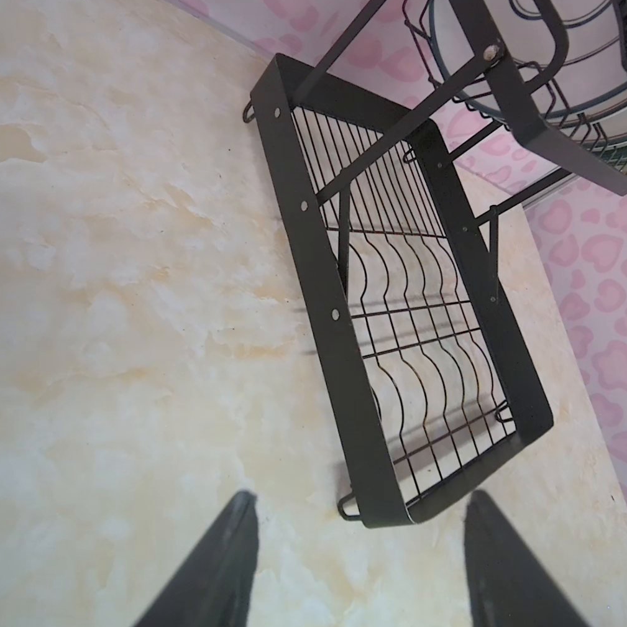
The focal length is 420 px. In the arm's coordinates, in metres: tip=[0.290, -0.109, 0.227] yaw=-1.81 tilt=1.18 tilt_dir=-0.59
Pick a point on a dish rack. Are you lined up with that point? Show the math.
Dish rack: pixel (438, 399)
Where the gripper would land if lowered vertically: (99, 553)
Gap right in the picture ≈ 0.300 m
Gap up in the picture ≈ 0.142 m
Picture right, in the arm's axes = (cos(yaw), sin(yaw)) = (cos(-1.81), sin(-1.81)) = (-0.237, -0.972)
Picture up, in the arm's axes = (-sin(yaw), cos(yaw)) = (0.972, -0.237)
Move = gap right · picture right + gap up · picture up = 0.300 · (-0.237, -0.972) + 0.142 · (0.972, -0.237) = (0.067, -0.325) m
New position = tip + move = (0.290, -0.109) + (0.067, -0.325) = (0.357, -0.434) m
Length of the move = √(0.067² + (-0.325)²) = 0.332 m
Lined up (within 0.02 m)? 0.332 ≥ 0.02, so no
